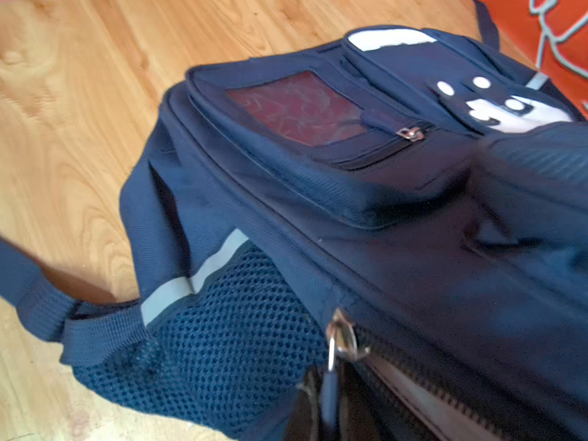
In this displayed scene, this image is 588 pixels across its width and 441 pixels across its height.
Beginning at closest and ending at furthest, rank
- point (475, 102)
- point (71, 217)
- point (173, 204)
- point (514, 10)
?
point (173, 204) < point (71, 217) < point (475, 102) < point (514, 10)

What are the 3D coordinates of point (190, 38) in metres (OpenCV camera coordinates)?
(-0.107, -0.179, 0.315)

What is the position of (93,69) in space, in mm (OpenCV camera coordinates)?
(-183, -132, 290)

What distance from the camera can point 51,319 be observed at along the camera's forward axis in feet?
0.677

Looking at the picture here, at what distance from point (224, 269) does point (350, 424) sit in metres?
0.119

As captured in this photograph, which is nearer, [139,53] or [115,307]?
[115,307]

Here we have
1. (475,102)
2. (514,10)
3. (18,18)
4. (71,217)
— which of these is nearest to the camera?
(71,217)

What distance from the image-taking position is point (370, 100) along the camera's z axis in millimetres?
266

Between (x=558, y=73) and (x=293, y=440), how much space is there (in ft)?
1.819

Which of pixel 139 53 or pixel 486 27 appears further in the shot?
pixel 486 27

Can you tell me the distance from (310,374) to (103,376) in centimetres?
17.1

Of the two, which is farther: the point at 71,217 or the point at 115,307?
the point at 71,217

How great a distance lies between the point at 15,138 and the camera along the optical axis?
260 millimetres

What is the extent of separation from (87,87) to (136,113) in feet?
0.162

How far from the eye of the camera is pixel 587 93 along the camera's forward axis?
1.179ft

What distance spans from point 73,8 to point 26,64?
0.076m

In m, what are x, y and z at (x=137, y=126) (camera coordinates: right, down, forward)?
(-0.136, -0.079, 0.274)

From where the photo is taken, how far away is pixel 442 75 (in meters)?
0.283

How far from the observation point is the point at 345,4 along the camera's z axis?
365 millimetres

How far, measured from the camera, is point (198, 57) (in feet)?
1.012

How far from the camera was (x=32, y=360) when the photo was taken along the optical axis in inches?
8.25

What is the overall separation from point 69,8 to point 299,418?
407 millimetres

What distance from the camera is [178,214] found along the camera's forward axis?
199 millimetres
